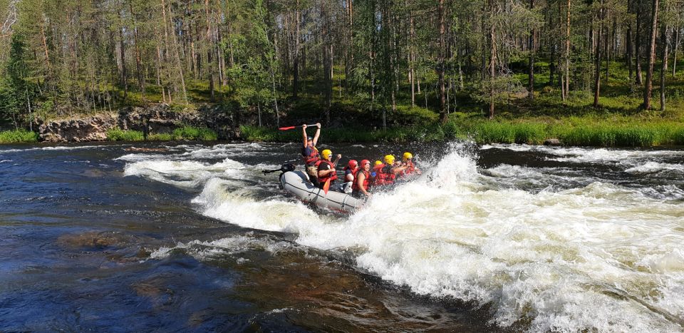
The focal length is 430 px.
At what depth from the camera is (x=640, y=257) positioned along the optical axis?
714cm

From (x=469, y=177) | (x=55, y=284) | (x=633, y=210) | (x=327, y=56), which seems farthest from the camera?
(x=327, y=56)

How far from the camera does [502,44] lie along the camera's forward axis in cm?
2631

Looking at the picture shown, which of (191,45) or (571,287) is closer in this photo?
(571,287)

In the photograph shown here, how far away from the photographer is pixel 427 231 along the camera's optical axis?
30.1 feet

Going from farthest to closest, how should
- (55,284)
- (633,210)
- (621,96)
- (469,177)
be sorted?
(621,96) → (469,177) → (633,210) → (55,284)

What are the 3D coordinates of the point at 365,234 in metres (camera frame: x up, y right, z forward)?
(-1.44, 0.51, 9.12)

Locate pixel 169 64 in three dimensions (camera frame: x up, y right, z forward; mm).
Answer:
(9281, -15739, 38906)

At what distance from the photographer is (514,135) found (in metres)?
24.5

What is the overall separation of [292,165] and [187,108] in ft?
92.2

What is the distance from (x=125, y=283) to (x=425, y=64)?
30.0 meters

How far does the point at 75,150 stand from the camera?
28125mm

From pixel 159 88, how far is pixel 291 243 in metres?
44.0

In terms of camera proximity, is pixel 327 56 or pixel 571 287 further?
pixel 327 56

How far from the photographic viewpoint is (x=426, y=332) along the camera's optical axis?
5312 millimetres

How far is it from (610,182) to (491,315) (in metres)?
10.4

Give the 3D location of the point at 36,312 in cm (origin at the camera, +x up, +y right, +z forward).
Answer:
(-205, -427, 598)

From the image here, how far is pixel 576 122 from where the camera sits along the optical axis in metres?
25.7

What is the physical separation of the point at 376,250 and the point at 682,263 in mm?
4962

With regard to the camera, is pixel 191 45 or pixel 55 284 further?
pixel 191 45

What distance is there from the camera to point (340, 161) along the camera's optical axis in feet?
71.4

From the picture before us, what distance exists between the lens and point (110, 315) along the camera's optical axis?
5852mm

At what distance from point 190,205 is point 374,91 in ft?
69.5
